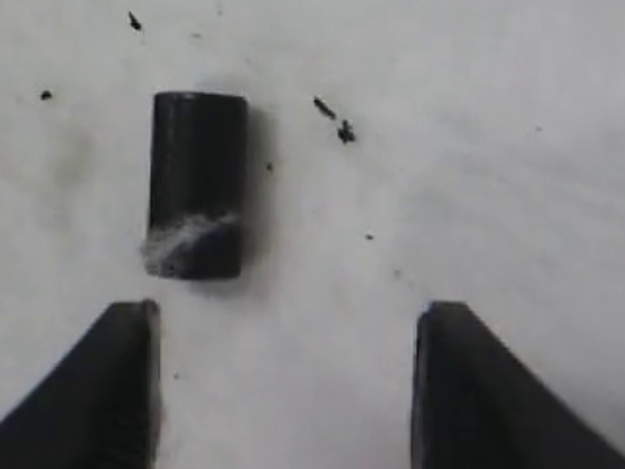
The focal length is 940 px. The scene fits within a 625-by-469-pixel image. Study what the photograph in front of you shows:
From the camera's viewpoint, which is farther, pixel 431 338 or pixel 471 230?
pixel 471 230

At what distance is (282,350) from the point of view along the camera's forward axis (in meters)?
0.176

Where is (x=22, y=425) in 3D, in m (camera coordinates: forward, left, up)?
(0.087, 0.026, -0.017)

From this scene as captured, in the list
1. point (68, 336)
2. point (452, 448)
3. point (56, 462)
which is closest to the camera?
point (56, 462)

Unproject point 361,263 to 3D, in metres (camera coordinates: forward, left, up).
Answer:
(0.171, -0.009, -0.005)

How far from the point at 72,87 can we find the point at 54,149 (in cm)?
1.3

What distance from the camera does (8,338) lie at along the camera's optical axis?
0.634ft

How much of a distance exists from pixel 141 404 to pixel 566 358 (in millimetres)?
81

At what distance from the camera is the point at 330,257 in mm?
173

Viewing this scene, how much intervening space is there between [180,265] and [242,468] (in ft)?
0.128

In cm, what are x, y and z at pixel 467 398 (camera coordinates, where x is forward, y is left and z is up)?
(9.9, -1.6, -1.6)

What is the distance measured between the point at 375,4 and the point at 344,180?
33 millimetres

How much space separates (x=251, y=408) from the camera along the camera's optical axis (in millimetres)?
178

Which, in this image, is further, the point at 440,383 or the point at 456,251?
the point at 456,251

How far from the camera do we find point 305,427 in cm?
17.5

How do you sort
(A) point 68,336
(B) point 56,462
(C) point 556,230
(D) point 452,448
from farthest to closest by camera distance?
(A) point 68,336, (C) point 556,230, (D) point 452,448, (B) point 56,462

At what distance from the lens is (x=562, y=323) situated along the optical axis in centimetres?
16.1

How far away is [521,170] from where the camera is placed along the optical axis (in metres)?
0.162

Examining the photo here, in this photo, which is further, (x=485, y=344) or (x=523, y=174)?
(x=523, y=174)

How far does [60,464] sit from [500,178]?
10.2 cm

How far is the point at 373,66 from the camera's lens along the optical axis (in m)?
0.169

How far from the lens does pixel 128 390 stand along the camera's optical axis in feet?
0.328

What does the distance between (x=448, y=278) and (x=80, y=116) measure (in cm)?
8.0
